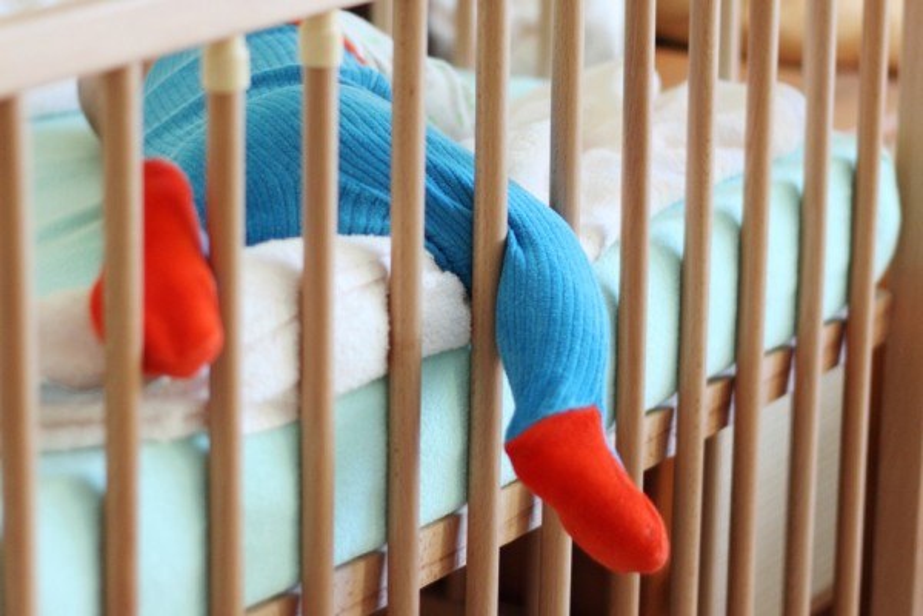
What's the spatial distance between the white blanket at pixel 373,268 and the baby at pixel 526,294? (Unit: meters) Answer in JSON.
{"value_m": 0.13}
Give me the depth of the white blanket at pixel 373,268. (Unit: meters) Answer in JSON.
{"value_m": 2.02}
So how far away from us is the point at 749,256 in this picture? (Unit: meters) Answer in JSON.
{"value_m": 2.38}
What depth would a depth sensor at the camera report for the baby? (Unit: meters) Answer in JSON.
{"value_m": 2.05}
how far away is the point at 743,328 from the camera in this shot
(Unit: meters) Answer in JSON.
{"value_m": 2.41}
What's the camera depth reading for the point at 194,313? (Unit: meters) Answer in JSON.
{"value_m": 1.80}
